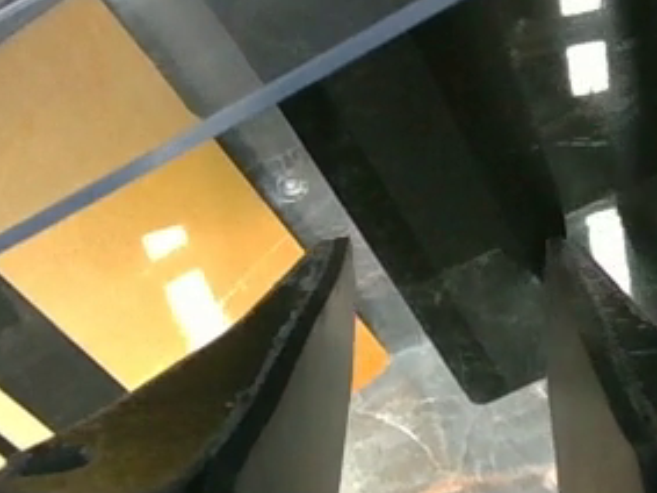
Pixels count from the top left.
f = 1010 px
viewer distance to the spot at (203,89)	6 in
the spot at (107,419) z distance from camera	3 in
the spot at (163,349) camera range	7 in
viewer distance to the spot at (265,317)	5 in
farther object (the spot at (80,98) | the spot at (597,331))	The spot at (80,98)
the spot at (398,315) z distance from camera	7 in
